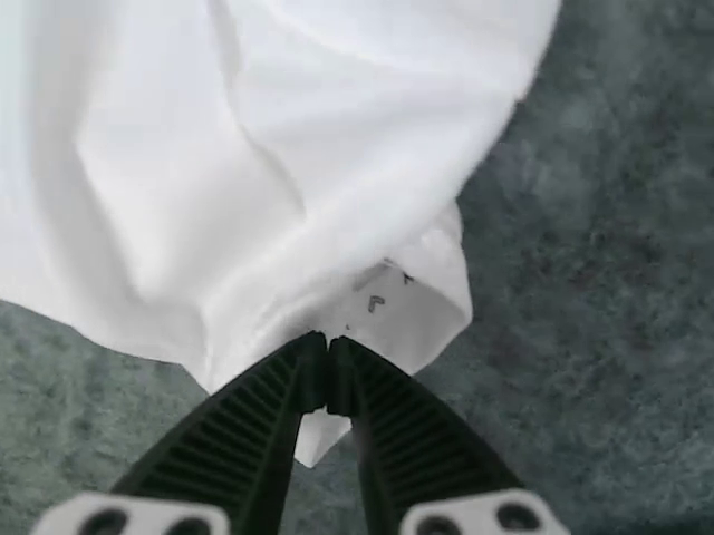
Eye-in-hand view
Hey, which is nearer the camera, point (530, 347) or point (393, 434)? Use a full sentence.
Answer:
When point (530, 347) and point (393, 434) are compared by distance to the camera, the closer is point (393, 434).
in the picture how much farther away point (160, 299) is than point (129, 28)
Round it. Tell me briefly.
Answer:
Point (160, 299) is farther from the camera than point (129, 28) by 2cm.
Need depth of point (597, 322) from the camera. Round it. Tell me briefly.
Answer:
Point (597, 322) is at a depth of 14cm.
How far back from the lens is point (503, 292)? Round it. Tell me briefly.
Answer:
The image puts point (503, 292) at a depth of 14cm.
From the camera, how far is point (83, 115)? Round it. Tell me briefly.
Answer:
Point (83, 115) appears at a camera distance of 12cm.
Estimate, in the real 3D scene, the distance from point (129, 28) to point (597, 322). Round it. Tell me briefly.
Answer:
A string stretched from point (129, 28) to point (597, 322) would measure 14cm.
